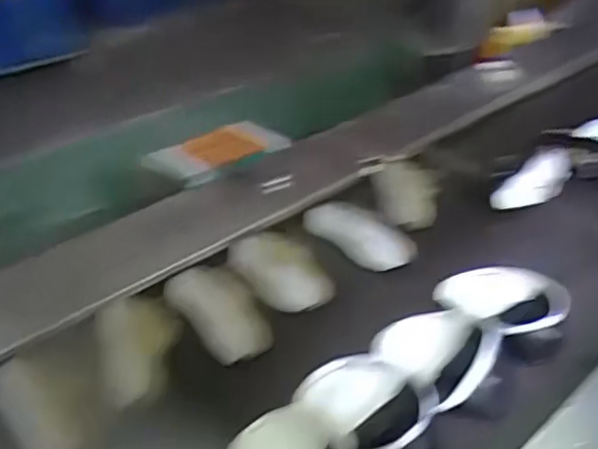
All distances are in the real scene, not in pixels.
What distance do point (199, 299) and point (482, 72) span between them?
3.809 feet

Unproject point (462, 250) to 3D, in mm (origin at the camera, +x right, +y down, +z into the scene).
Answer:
(320, 51, 1183)

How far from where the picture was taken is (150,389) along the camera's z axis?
90.6cm

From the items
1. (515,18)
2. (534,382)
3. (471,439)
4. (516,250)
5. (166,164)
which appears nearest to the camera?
(471,439)

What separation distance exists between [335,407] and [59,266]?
61.8 cm

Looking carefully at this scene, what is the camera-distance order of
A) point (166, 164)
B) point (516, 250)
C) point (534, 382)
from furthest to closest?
point (166, 164) → point (516, 250) → point (534, 382)

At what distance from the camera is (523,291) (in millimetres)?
1077

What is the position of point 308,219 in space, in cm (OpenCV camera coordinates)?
(1.9, -1.0, 126.7)

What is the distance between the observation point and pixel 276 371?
3.256 ft

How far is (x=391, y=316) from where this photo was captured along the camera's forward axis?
1.112 metres

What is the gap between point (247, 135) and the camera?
1.834 metres

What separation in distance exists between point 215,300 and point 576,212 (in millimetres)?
777

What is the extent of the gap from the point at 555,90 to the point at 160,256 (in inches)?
49.86

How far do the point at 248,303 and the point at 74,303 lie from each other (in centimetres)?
38.9

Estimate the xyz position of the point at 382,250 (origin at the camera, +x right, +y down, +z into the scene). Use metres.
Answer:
(0.162, 0.051, 1.180)

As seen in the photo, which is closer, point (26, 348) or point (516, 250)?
point (26, 348)

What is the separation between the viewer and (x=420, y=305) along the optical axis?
3.666 ft

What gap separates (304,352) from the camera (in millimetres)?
1018

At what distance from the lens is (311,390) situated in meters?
0.955

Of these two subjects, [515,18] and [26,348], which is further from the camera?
[515,18]

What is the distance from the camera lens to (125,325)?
105.5 centimetres

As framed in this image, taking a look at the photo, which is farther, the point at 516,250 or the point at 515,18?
the point at 515,18

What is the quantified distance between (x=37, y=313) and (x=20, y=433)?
1.184 ft
